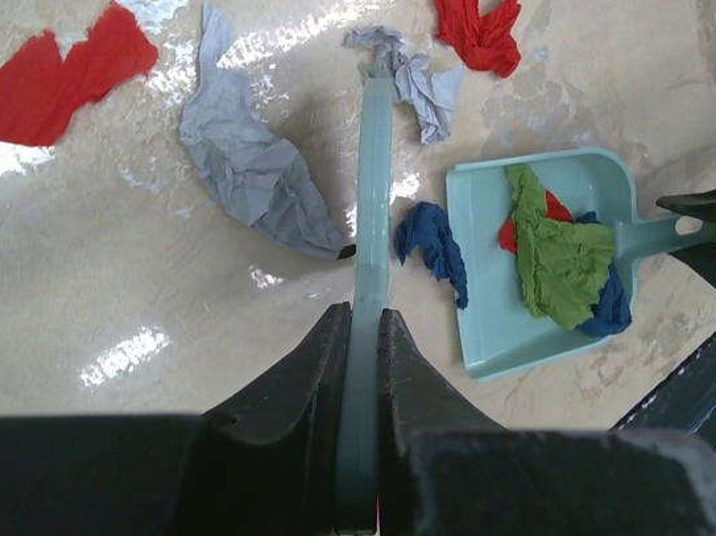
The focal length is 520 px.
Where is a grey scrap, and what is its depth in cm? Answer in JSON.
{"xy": [255, 173], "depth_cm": 26.8}
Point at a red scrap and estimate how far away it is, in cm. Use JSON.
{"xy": [25, 100], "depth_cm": 22.1}
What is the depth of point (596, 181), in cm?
36.4
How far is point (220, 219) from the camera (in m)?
0.27
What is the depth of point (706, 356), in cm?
47.2
